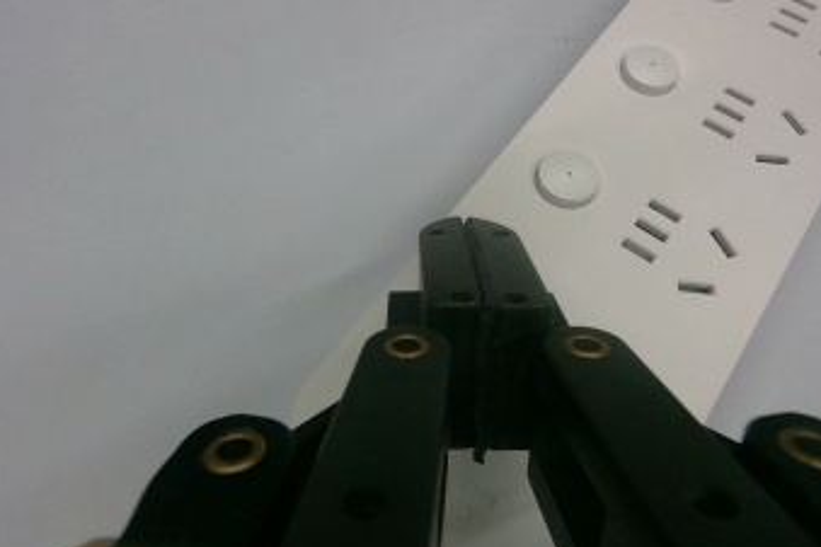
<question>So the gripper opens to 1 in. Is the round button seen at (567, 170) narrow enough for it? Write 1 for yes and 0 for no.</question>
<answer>1</answer>
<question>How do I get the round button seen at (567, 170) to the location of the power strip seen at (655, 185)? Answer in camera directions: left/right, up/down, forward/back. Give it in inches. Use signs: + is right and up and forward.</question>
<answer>[+0.8, -0.1, +0.0]</answer>
